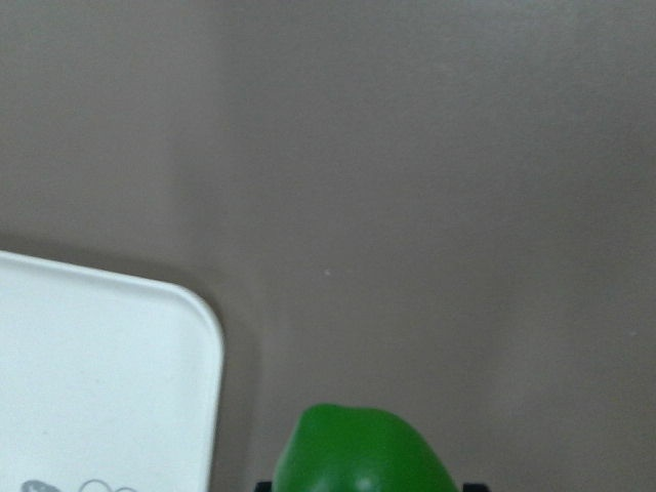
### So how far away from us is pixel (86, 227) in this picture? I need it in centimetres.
approx. 25.8 cm

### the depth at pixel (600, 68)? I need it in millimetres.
approx. 207 mm

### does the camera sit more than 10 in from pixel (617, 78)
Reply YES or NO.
NO

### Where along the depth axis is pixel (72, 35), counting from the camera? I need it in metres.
approx. 0.252 m

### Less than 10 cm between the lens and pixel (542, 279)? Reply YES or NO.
NO

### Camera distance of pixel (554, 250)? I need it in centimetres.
approx. 21.6 cm

